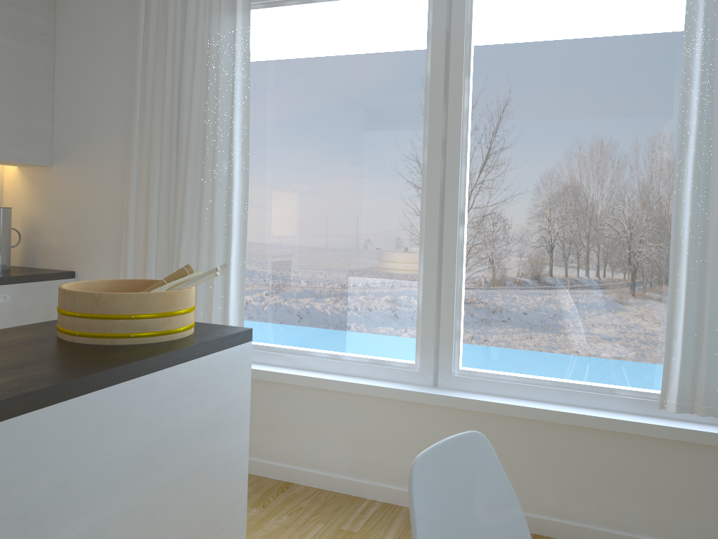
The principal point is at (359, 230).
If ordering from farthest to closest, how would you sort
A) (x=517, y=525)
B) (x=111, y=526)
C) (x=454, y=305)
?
(x=454, y=305)
(x=111, y=526)
(x=517, y=525)

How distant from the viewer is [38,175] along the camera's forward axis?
3.67 m

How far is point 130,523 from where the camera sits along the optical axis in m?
1.47

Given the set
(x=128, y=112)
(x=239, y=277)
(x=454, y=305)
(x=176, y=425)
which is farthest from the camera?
(x=128, y=112)

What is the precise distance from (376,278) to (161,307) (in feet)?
4.72

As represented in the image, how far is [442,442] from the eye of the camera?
1.14 meters

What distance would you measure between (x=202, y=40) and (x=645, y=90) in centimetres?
210

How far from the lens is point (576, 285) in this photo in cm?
266

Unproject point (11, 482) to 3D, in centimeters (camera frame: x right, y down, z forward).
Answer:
(-65, 47, 116)

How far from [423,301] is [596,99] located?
1155 millimetres

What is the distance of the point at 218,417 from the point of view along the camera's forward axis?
1.79m

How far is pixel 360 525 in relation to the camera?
2.65 m

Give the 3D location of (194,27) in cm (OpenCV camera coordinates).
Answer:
(-84, -104, 319)

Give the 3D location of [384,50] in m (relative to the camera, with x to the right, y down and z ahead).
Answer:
(0.12, -0.86, 2.97)

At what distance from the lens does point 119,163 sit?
136 inches

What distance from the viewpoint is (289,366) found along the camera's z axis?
10.3 ft

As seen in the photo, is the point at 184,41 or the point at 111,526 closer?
the point at 111,526

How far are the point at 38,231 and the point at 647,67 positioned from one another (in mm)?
3350

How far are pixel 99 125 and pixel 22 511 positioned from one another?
2.69 metres

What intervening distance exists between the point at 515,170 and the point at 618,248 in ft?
1.79

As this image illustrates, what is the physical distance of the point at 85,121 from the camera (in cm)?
353

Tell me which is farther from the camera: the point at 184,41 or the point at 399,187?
the point at 184,41

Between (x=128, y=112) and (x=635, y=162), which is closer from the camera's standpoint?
(x=635, y=162)
